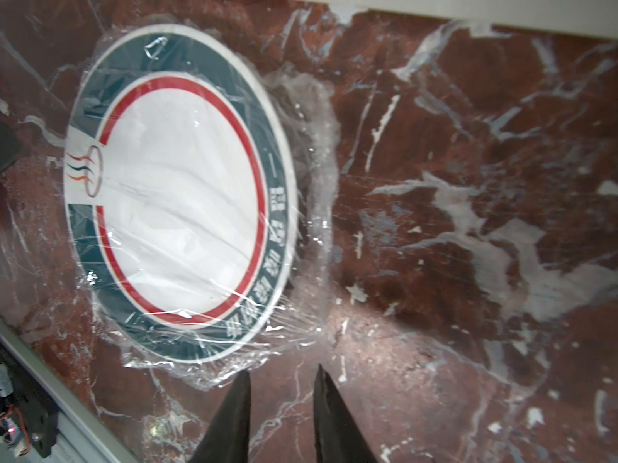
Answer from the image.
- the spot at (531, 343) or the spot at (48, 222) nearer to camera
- The spot at (531, 343)
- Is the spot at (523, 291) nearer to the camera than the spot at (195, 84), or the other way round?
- The spot at (523, 291)
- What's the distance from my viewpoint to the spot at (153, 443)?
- 20.4 centimetres
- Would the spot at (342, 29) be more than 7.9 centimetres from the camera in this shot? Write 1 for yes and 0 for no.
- 1
